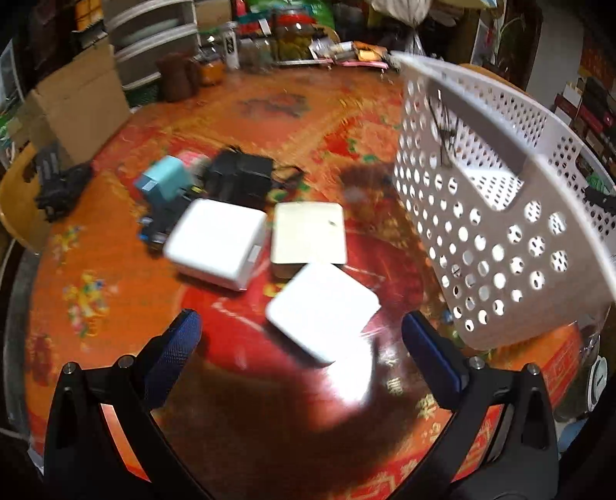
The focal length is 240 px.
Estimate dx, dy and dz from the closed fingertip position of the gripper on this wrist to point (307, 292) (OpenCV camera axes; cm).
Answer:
(0.3, -0.8, -0.4)

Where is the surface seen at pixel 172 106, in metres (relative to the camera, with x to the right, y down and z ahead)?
(-0.272, -0.286, 0.384)

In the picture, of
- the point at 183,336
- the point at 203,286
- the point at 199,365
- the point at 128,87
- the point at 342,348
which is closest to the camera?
the point at 183,336

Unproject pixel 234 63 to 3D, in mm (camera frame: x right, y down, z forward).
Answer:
(-179, -474, 476)

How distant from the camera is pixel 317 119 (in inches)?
12.05

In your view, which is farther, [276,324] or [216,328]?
[216,328]

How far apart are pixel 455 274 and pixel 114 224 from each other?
1.064ft

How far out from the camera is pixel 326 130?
0.938 ft

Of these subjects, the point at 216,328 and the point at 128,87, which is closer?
the point at 216,328

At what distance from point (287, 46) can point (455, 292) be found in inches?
25.03

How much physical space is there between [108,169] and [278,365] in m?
0.38

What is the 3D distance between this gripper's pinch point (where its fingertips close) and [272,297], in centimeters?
3.8

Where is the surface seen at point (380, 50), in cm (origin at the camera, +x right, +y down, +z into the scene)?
(23.4, -57.5, 50.5)

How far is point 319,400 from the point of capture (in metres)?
0.12

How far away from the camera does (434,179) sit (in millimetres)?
141

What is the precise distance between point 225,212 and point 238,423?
0.468 feet

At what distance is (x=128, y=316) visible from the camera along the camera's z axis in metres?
0.15

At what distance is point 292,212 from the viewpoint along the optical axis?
0.17m

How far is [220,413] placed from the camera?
0.381 ft

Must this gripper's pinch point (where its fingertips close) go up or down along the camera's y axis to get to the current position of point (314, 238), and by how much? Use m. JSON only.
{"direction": "up", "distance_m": 0.037}

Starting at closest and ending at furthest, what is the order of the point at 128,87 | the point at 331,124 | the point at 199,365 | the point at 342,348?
the point at 342,348
the point at 199,365
the point at 331,124
the point at 128,87

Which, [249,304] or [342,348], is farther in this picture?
[249,304]

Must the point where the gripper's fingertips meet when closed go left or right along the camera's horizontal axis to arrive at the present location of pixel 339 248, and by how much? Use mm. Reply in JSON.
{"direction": "right", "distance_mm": 25}

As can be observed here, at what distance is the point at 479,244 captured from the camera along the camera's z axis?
103mm

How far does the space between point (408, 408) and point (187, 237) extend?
0.615 ft

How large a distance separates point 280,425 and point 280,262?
106mm

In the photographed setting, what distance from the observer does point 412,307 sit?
0.510 feet
